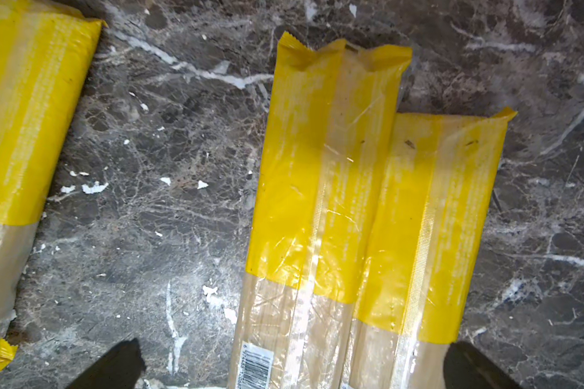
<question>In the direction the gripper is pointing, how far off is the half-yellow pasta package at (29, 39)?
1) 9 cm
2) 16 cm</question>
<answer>2) 16 cm</answer>
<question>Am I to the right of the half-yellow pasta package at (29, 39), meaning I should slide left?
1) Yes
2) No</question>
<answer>1) Yes</answer>
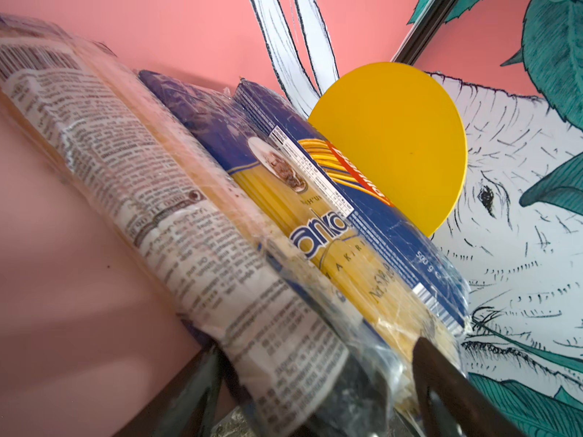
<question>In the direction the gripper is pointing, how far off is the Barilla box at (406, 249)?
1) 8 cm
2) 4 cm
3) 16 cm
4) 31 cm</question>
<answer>1) 8 cm</answer>
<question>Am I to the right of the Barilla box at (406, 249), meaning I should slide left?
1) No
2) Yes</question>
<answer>1) No</answer>
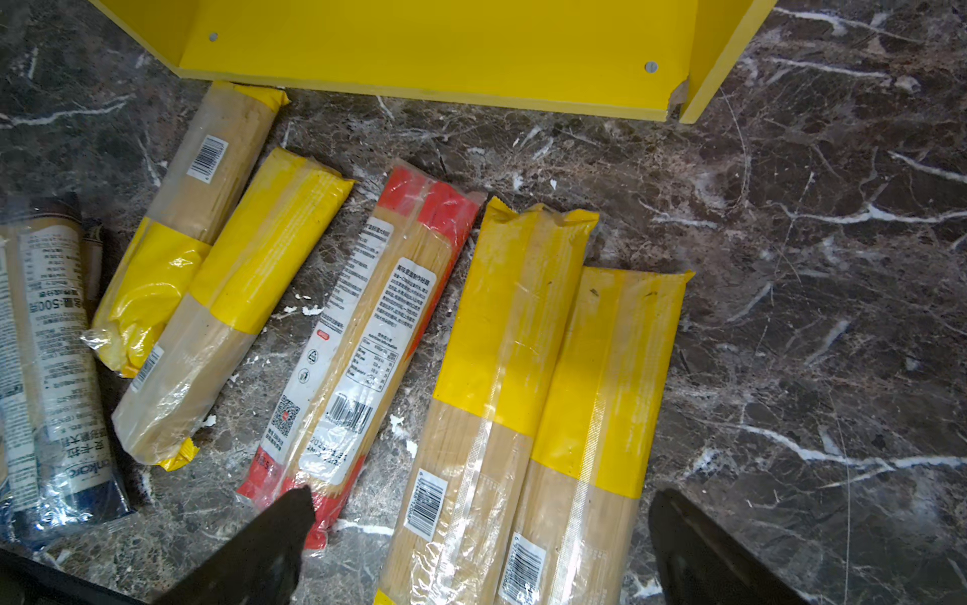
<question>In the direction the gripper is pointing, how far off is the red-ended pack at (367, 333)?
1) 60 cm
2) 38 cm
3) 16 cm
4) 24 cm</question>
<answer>3) 16 cm</answer>
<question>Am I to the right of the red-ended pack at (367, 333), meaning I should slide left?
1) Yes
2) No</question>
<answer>1) Yes</answer>
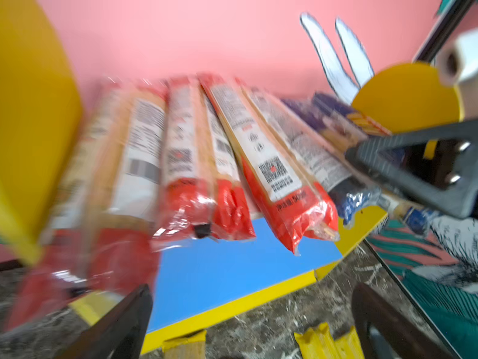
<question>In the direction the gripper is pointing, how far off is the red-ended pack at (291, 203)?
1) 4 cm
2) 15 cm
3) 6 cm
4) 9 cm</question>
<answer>4) 9 cm</answer>
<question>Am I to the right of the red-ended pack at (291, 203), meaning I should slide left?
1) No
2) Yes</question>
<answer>1) No</answer>
